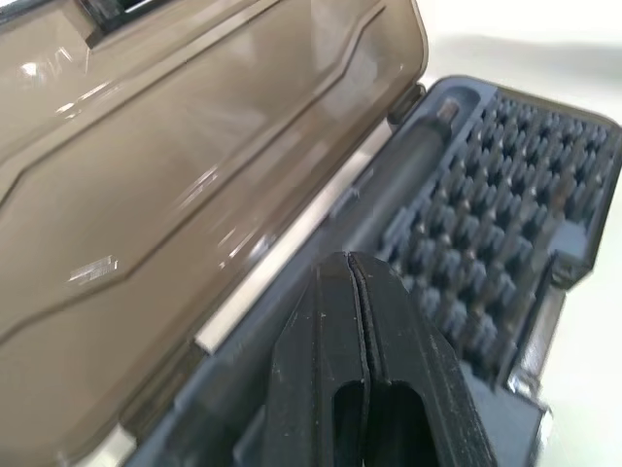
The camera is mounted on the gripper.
**Question:** Which of the two, point (458, 103) or the screwdriver bit case @ (506, 242), is further from the camera?
**Answer:** point (458, 103)

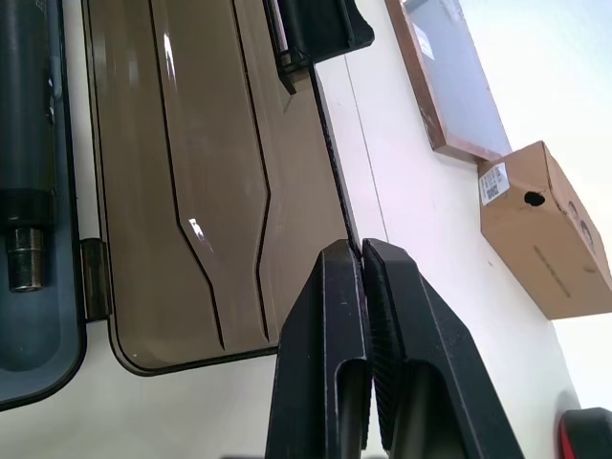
**Question:** Which of the two, point (407, 274) or point (275, 20), is further from the camera?
**Answer:** point (275, 20)

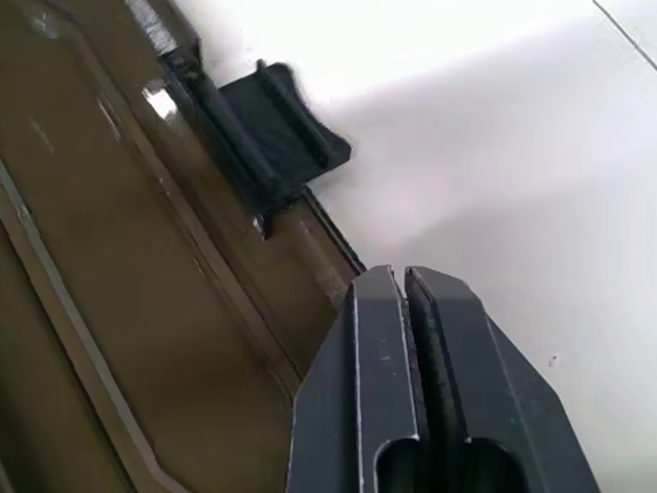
**Question:** Which of the two, point (483, 85) or the small black latch @ (268, 134), is further from the camera?
**Answer:** point (483, 85)

